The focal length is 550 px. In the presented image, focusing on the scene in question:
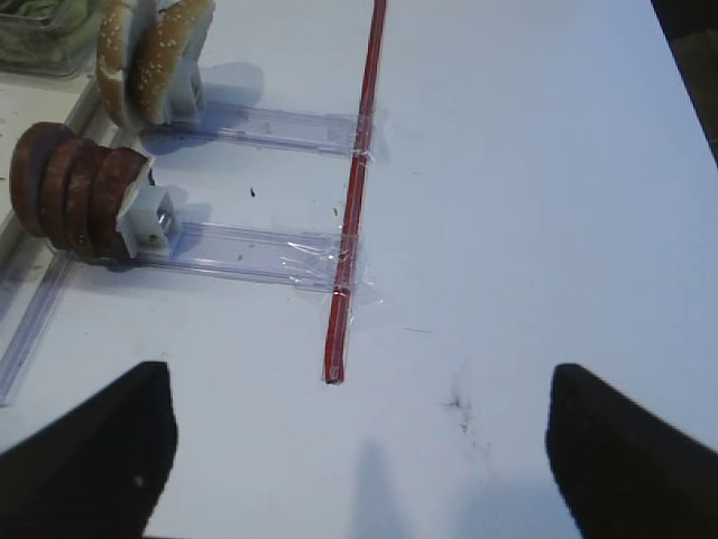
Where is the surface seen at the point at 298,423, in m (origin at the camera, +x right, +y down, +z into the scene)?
(-0.032, 0.088, 0.281)

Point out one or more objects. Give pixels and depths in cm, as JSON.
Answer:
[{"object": "patties", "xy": [73, 185], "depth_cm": 28.5}, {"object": "white block", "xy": [147, 220], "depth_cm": 30.3}]

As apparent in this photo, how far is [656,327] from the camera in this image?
0.330 m

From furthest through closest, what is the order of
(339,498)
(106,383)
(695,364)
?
1. (695,364)
2. (106,383)
3. (339,498)

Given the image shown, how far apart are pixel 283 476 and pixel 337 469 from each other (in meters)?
0.026

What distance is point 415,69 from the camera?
0.460m

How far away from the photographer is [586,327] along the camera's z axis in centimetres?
32.6

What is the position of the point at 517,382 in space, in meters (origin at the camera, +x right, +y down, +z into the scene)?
(0.086, 0.071, 0.303)

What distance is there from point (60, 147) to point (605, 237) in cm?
33.4

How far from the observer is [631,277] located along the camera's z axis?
350 millimetres

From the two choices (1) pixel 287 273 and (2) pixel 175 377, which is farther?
(1) pixel 287 273

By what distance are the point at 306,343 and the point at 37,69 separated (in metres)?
0.301

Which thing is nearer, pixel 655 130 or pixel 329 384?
pixel 329 384

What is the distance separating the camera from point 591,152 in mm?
415

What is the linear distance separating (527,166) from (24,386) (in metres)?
0.343

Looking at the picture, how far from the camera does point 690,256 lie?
1.191 ft

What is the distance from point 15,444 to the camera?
265 millimetres

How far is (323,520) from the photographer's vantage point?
0.839ft
